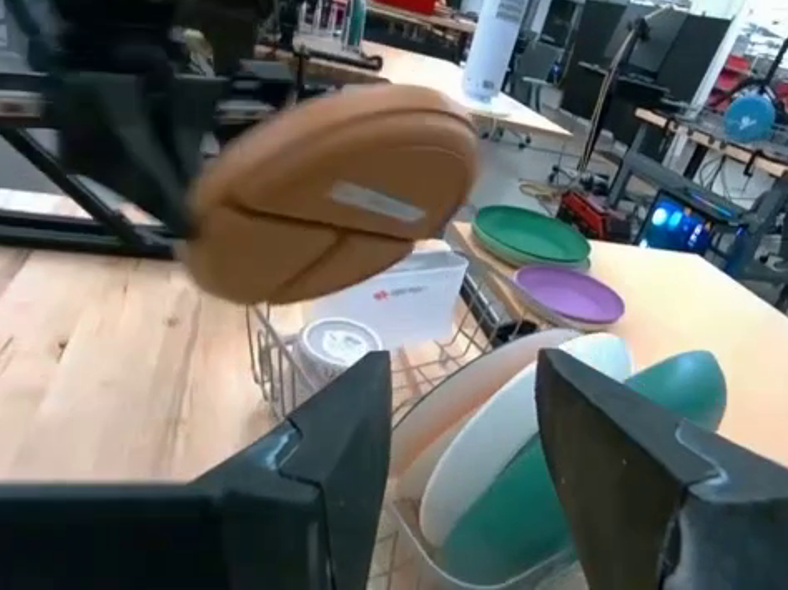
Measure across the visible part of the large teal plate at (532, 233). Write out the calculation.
Actual span ~ 23.8 cm
Edges: (478, 215), (587, 252)
Apparent span = sqrt((587 - 478)**2 + (252 - 215)**2) = 115 px
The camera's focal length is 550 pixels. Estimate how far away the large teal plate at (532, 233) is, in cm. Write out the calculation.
Depth = focal length * actual span / apparent span = 550 * 23.8 / 115 = 113.8 cm
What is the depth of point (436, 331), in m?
0.682
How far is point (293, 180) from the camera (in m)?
0.231
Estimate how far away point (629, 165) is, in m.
3.267
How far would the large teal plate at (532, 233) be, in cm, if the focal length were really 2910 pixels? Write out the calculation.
Depth = focal length * actual span / apparent span = 2910 * 23.8 / 115 = 602.2 cm
